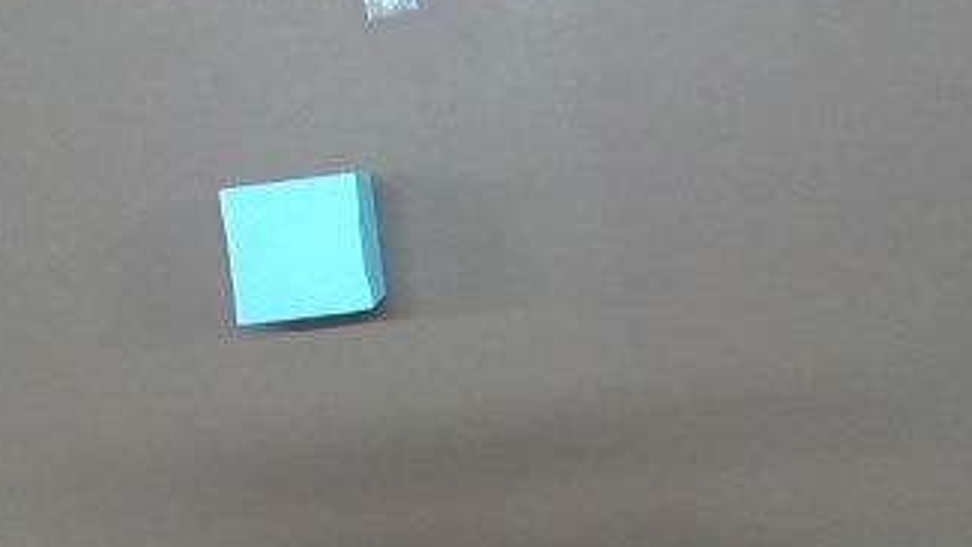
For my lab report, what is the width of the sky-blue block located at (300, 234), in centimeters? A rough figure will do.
7 centimeters.
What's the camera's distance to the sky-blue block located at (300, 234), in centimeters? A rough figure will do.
50 centimeters.
